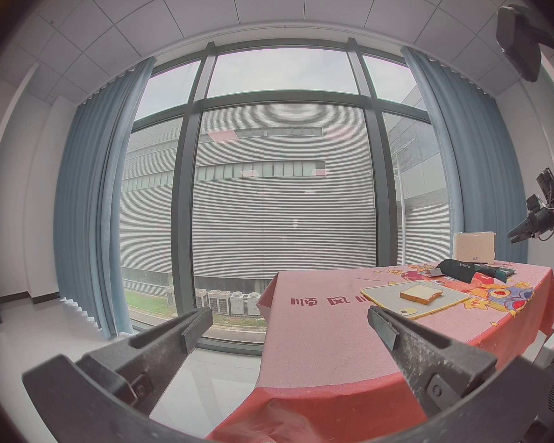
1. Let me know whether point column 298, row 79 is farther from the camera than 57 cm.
yes
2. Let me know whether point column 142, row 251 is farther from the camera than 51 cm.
yes
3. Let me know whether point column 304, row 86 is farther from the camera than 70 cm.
yes
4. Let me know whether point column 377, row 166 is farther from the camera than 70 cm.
yes
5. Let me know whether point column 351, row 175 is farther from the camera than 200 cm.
no
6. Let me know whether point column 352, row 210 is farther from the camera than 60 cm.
yes
